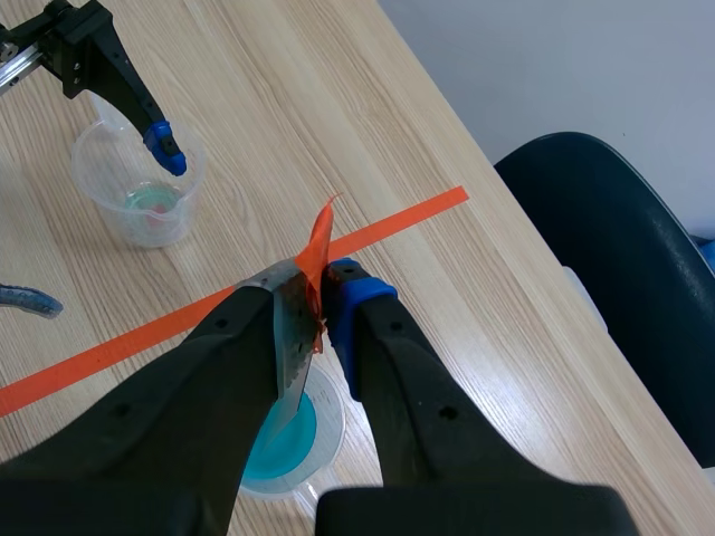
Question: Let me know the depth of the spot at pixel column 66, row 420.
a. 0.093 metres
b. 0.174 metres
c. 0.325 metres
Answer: c.

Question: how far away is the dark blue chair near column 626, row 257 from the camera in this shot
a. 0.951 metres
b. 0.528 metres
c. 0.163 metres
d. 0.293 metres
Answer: b.

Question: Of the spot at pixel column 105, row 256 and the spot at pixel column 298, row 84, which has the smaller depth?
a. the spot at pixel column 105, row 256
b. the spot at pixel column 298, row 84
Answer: a.

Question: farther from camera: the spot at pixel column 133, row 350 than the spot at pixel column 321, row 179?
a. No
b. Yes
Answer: a.

